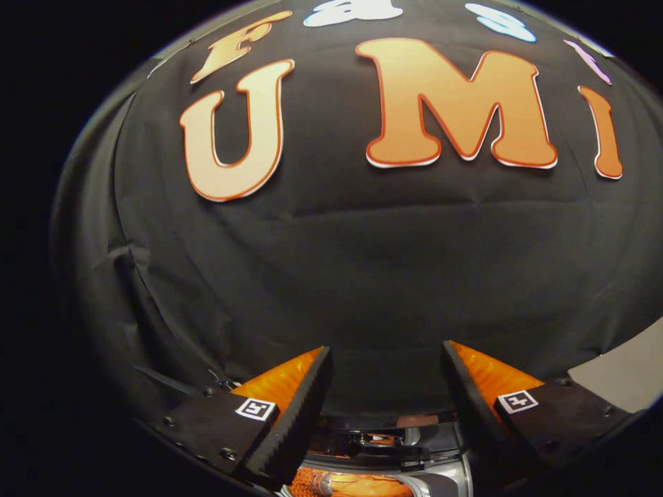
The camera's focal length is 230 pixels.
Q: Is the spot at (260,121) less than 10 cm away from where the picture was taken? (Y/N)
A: N.
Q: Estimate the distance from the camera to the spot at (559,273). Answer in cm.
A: Roughly 29.2 cm.
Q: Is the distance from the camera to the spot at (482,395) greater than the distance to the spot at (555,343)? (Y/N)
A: N.
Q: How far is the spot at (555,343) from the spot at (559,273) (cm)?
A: Roughly 25.0 cm.
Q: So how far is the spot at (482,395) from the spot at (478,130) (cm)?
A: Roughly 40.4 cm.
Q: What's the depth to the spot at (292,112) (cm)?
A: Roughly 33.3 cm.
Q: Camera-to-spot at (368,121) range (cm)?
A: Roughly 31.0 cm.
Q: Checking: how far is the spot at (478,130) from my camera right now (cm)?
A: Roughly 26.8 cm.
